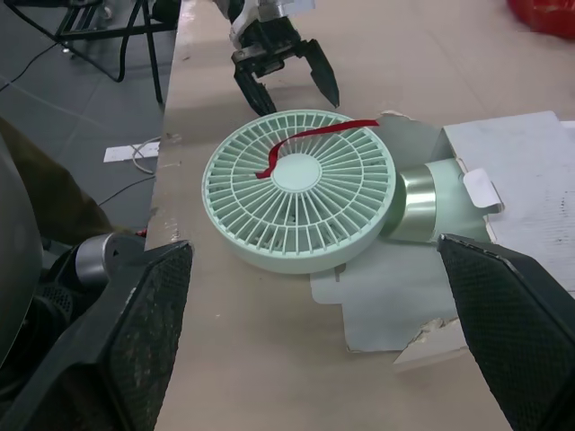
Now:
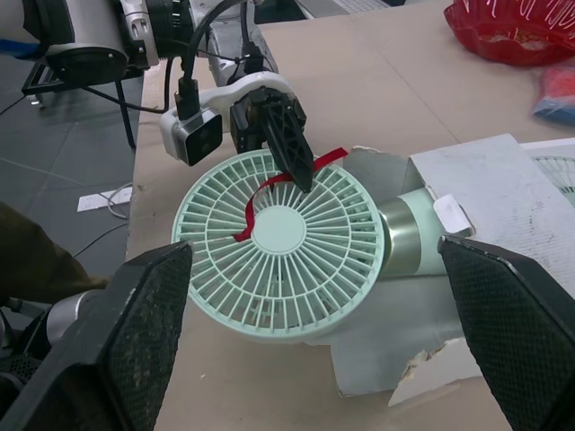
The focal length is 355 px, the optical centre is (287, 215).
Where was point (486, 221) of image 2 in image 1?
[516, 199]
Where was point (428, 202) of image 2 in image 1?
[454, 173]
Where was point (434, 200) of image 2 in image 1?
[464, 173]
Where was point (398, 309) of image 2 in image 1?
[413, 276]
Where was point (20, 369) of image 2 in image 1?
[52, 295]
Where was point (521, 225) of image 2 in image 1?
[550, 203]
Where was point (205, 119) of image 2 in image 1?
moved
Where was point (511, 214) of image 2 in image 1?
[542, 191]
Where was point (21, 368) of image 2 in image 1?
[53, 295]
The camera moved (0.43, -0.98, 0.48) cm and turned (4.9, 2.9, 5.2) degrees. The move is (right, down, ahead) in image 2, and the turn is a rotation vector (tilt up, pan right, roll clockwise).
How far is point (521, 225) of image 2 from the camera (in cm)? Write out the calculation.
Same point in image 1: (550, 203)
Lens distortion: too large to triangulate
Depth ≈ 23.2 cm
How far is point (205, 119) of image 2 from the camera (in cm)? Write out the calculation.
Same point in image 1: it moved, so can't triangulate
Depth ≈ 28.3 cm
